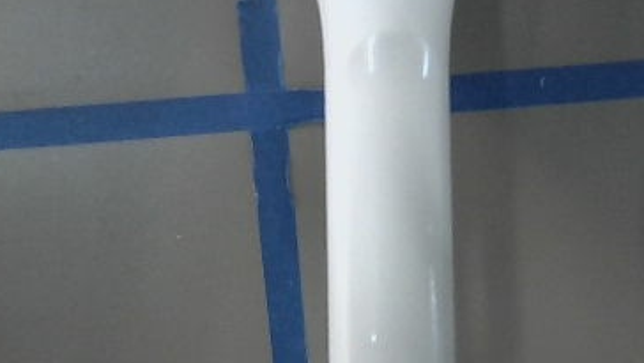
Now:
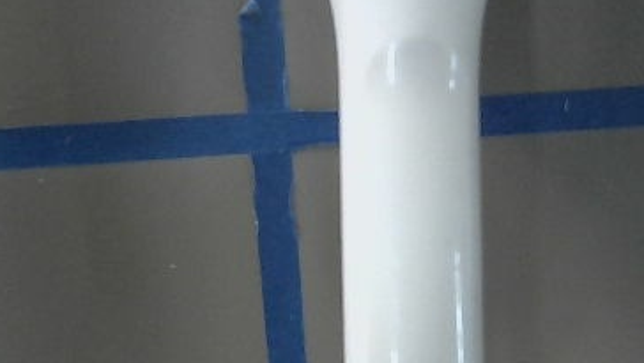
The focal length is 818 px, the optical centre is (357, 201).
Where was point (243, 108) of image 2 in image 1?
[242, 88]
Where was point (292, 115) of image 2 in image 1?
[288, 94]
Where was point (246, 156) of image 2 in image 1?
[246, 133]
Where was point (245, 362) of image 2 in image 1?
[247, 325]
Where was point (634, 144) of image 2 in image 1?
[605, 116]
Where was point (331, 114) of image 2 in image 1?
[323, 92]
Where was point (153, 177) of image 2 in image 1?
[159, 154]
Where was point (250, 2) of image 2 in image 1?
out of view
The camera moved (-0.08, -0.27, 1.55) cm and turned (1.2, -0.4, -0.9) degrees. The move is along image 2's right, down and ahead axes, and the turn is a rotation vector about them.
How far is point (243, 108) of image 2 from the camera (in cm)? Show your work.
In image 1: (242, 88)
Lens distortion: small
Corrected for the turn = (242, 88) rotated by (-1.2, 0.4, 0.9) degrees = (250, 104)
Shift in x = 250 - 243 = 7 px, too small to triangulate
Depth ≈ 19.1 cm
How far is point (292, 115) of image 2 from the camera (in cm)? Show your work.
In image 1: (288, 94)
Lens distortion: small
Corrected for the turn = (288, 94) rotated by (-1.2, 0.4, 0.9) degrees = (295, 110)
Shift in y = 110 - 115 = -5 px, too small to triangulate
Depth ≈ 19.2 cm
